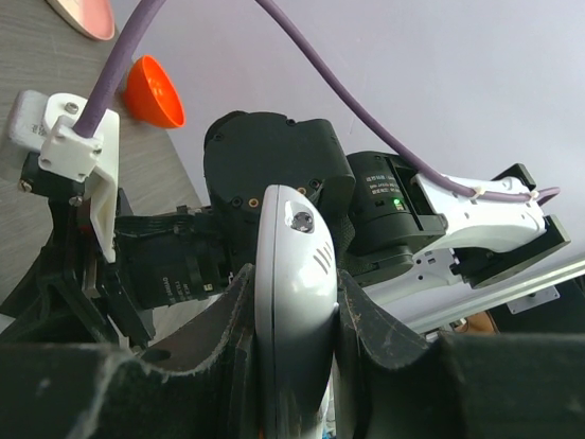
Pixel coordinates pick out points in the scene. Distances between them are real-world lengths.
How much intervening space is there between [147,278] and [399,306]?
71.5 centimetres

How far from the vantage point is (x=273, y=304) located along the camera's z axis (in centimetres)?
8.9

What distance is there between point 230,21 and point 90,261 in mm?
636

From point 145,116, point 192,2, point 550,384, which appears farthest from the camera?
point 192,2

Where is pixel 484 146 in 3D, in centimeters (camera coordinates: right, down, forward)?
(37.1, -14.0, 78.9)

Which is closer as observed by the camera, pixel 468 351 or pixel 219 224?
pixel 468 351

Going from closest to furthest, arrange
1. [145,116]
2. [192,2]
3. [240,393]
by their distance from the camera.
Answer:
[240,393] → [145,116] → [192,2]

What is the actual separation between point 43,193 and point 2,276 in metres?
0.16

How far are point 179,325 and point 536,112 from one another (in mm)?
733

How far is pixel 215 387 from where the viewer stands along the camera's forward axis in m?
0.06

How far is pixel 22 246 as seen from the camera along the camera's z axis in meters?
0.33

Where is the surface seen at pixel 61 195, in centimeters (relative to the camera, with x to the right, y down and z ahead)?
(-10.1, -1.0, 18.4)

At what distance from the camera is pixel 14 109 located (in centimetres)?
17.4

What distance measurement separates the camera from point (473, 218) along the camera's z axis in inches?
12.52

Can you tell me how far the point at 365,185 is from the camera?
26.4cm

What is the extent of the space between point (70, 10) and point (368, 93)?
0.48m

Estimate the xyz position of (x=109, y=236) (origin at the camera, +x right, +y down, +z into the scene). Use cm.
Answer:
(-9.1, 0.9, 21.0)

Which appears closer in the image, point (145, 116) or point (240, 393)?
point (240, 393)

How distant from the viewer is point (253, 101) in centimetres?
76.8

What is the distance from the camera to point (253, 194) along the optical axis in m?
0.18

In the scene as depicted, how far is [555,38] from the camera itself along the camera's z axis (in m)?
0.73

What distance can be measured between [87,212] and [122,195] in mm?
50

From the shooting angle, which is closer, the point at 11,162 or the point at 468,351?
the point at 468,351
